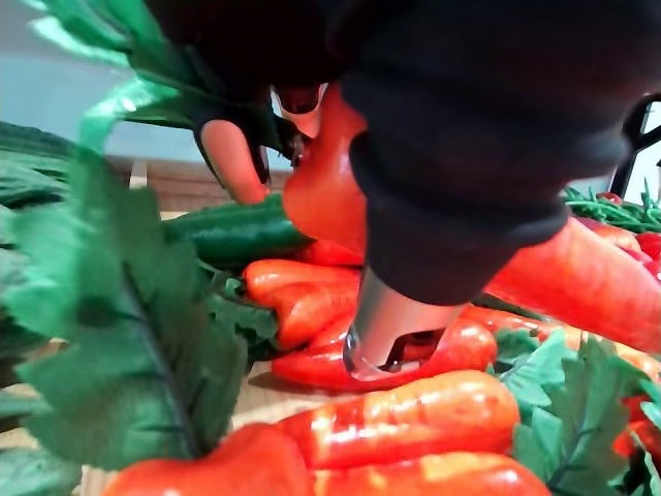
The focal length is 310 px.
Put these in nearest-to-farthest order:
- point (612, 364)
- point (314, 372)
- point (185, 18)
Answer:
point (185, 18) → point (612, 364) → point (314, 372)

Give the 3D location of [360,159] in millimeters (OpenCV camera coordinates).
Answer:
(5, -21, 66)

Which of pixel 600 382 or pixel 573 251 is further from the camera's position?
pixel 600 382

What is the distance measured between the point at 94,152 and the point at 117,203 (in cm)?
1.3

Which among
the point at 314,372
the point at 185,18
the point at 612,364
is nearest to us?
the point at 185,18

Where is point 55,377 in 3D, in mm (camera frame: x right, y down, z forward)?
(-74, 31, 81)

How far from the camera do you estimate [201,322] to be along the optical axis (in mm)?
98

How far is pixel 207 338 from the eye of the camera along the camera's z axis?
0.326 feet

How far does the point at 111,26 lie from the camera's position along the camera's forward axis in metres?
0.086

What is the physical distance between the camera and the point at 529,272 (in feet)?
0.321

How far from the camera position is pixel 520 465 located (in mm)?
109

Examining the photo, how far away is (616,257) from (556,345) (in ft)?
0.317

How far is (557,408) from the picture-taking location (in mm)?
136

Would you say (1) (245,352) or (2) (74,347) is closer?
(2) (74,347)

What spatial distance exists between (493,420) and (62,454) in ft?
0.467

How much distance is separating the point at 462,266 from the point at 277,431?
7.9 cm

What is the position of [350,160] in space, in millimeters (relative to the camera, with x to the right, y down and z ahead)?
(3, -22, 69)

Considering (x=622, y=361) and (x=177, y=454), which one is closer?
(x=177, y=454)

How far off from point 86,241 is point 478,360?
0.203 meters

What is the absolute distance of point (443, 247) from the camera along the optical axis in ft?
0.217

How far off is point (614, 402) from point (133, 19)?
0.212 meters

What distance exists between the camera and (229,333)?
10.8 cm

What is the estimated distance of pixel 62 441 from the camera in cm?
8.2
